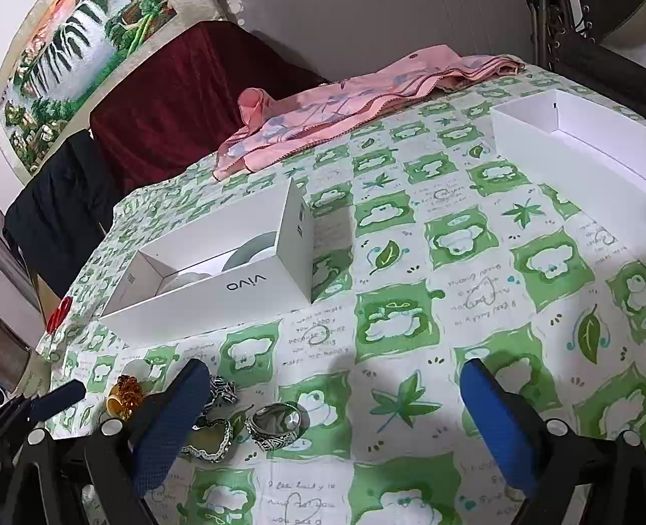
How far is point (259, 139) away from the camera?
49.0 centimetres

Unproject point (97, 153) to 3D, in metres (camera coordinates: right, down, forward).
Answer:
(-0.697, -0.344, 0.726)

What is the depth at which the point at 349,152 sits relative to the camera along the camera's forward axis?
335 mm

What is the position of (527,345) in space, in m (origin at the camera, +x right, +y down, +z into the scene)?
(0.093, 0.037, 0.115)

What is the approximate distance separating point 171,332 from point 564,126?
395 mm

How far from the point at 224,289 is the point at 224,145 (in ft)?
1.440

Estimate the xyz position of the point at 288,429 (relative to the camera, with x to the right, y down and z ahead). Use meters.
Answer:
(-0.018, 0.081, 0.136)

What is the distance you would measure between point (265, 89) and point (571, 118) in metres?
0.602

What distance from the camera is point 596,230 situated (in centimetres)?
13.5

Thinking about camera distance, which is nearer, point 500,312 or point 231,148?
point 500,312

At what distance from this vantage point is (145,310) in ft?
0.660

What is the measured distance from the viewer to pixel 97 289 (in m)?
0.401

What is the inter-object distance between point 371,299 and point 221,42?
0.616 meters

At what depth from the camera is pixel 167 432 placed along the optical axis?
0.242 ft

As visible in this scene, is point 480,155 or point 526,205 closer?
point 526,205

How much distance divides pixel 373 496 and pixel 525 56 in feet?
3.062

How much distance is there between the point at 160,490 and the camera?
128 mm

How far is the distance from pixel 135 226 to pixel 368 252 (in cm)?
51.9

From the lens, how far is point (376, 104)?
0.382 metres

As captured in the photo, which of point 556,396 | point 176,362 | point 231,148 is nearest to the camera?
point 556,396

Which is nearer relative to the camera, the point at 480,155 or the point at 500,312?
the point at 500,312

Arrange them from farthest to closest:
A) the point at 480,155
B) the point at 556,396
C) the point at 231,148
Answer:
the point at 231,148, the point at 480,155, the point at 556,396

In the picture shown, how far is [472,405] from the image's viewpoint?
0.093 metres
